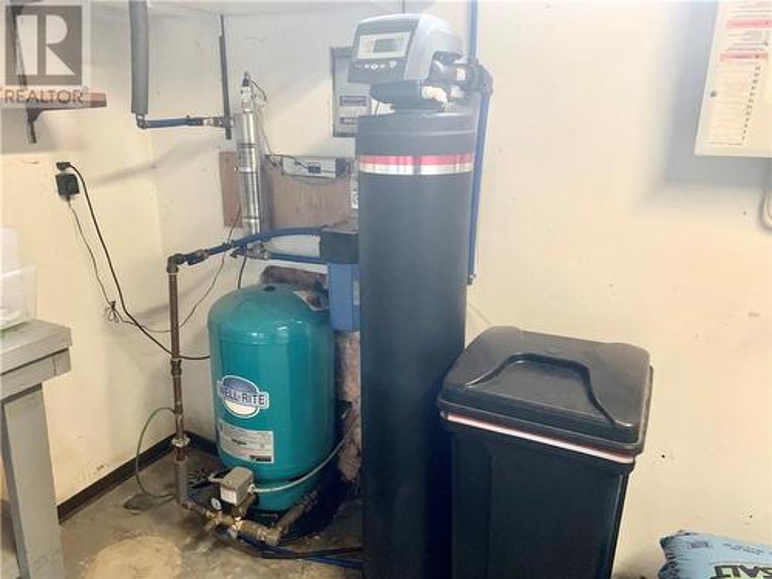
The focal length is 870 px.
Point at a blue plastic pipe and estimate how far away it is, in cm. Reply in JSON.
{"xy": [244, 243], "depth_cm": 252.7}
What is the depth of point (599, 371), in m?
1.938
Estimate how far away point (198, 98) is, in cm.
268.3
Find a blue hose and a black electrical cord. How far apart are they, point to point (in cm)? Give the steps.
Blue hose: at (477, 184), depth ≈ 229.6 cm
Black electrical cord: at (115, 274), depth ≈ 275.3 cm
Offset across the image ≈ 112.1 cm
Depth offset = 275.3 - 229.6 = 45.7 cm
Straight-line distance = √(offset across the image² + depth offset²) = √(112.1² + 45.7²) = 121.1 cm
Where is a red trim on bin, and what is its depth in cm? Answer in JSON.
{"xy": [541, 439], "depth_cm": 186.1}
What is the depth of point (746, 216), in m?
2.061
